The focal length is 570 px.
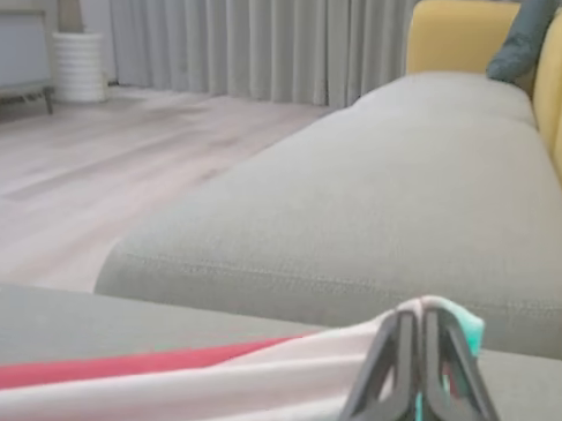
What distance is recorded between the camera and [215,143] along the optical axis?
273.6 cm

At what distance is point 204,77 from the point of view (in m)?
4.164

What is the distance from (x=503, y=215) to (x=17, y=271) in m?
1.149

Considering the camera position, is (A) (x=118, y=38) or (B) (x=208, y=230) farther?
(A) (x=118, y=38)

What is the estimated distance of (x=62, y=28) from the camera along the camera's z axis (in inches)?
144.94

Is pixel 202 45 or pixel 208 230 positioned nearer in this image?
pixel 208 230

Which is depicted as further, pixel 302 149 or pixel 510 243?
pixel 302 149

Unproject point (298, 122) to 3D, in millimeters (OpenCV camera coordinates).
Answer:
(107, -484, 3322)

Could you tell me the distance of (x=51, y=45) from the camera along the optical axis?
3.356m

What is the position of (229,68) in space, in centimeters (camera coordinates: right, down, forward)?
(-31.8, -93.0, 409.8)

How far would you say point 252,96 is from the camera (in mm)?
4108

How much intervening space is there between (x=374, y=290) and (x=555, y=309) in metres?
0.184

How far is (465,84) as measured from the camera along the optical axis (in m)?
2.180

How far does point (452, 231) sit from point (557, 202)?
0.928 ft

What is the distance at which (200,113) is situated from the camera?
3.495m

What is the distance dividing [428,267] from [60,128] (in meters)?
2.702

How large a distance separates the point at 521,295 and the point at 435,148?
0.516m

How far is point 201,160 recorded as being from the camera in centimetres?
243.5

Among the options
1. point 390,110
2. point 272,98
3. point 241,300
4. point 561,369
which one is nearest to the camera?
point 561,369

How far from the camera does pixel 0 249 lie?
5.193 feet

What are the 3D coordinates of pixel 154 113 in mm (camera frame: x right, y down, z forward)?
(-667, -516, 3439)

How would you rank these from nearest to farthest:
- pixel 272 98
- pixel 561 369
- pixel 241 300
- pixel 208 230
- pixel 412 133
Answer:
pixel 561 369 < pixel 241 300 < pixel 208 230 < pixel 412 133 < pixel 272 98

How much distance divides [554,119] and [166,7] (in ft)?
10.426
